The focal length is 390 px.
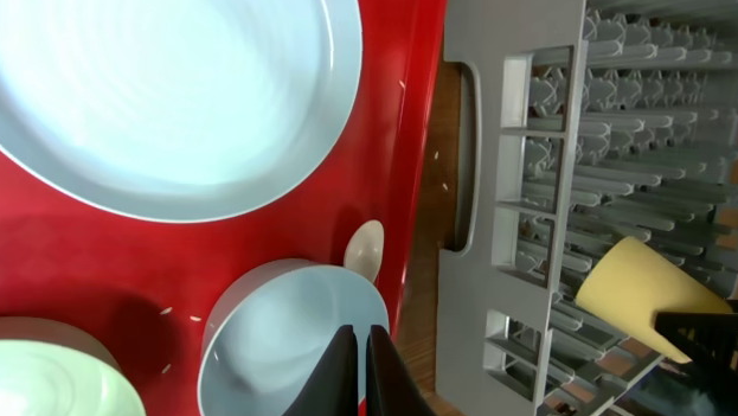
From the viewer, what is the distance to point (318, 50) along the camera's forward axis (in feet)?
0.750

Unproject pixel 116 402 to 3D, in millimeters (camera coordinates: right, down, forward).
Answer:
(-126, 97, 189)

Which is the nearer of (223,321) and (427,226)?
(223,321)

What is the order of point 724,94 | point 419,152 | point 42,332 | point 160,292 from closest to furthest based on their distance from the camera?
point 42,332
point 160,292
point 419,152
point 724,94

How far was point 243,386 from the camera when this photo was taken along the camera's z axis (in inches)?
9.71

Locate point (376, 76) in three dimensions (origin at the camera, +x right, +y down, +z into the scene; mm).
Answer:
(5, -89, 259)

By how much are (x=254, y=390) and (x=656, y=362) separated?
16.83 inches

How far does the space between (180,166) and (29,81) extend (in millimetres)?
69

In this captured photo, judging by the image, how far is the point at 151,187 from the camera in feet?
0.641

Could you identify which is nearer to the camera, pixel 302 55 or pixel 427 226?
pixel 302 55

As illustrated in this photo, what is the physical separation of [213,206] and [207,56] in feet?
0.260

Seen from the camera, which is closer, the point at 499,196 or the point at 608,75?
the point at 499,196

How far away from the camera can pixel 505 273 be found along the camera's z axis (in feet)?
0.934

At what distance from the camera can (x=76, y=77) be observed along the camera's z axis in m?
0.172

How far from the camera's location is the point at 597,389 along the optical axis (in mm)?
379

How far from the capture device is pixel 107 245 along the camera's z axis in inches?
7.65

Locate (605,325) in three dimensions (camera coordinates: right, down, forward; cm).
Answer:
(27.5, 13.6, 44.4)

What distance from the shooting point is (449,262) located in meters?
0.327

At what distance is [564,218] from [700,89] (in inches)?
17.30

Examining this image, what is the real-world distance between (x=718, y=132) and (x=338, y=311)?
0.574 metres

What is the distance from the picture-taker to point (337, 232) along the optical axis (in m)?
0.270

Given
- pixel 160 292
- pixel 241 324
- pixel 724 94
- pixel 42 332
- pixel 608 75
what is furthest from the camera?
pixel 724 94

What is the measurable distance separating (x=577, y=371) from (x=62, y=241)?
0.456 meters
